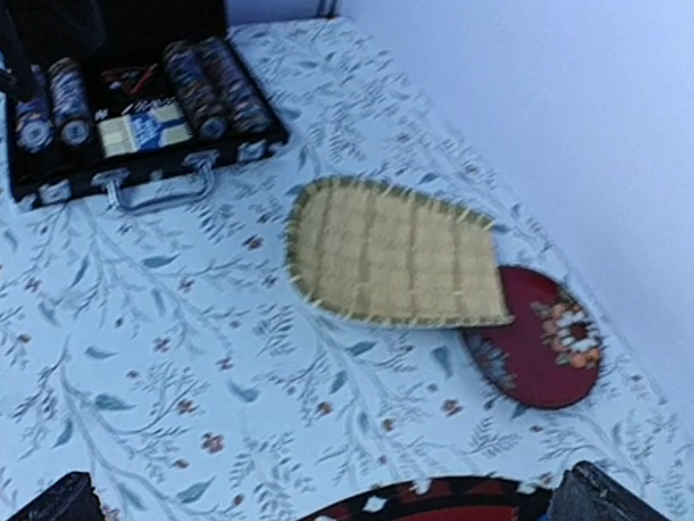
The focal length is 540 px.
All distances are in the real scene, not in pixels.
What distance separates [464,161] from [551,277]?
0.635ft

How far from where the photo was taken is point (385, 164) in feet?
2.025

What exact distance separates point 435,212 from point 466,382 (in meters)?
0.176

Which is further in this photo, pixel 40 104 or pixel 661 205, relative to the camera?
pixel 40 104

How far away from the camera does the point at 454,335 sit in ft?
1.614

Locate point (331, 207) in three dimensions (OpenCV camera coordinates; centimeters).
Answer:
(-1.6, -5.2, 52.8)

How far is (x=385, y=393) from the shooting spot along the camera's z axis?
0.443 m

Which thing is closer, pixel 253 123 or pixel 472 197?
pixel 253 123

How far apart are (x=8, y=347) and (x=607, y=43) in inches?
24.05

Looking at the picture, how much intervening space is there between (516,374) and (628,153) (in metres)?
0.241

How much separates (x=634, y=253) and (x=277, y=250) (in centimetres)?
36.1

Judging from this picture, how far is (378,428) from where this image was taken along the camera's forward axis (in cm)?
42.2

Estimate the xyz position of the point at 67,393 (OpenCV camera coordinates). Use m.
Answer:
(-0.215, 0.106, 0.374)

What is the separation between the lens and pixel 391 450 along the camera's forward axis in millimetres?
412

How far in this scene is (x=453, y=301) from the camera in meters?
0.486

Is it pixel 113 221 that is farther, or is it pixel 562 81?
pixel 562 81

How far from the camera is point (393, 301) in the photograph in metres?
0.485

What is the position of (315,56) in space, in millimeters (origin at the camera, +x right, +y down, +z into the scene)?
(-44, -289, 730)

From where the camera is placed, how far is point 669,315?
481 millimetres

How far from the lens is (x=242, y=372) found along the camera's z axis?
16.69 inches

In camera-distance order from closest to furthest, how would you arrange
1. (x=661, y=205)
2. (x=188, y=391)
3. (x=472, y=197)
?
(x=188, y=391), (x=661, y=205), (x=472, y=197)

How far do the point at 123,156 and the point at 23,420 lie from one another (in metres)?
0.262

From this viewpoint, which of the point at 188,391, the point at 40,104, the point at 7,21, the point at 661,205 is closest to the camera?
the point at 7,21
